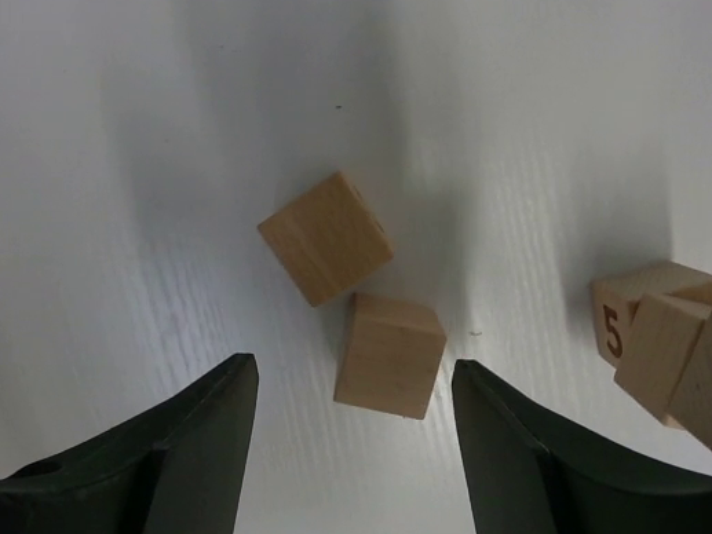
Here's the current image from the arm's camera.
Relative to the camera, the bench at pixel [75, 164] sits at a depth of 18.3 cm.
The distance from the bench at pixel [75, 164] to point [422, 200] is 11.7 cm.
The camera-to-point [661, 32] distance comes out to 17.2 cm.
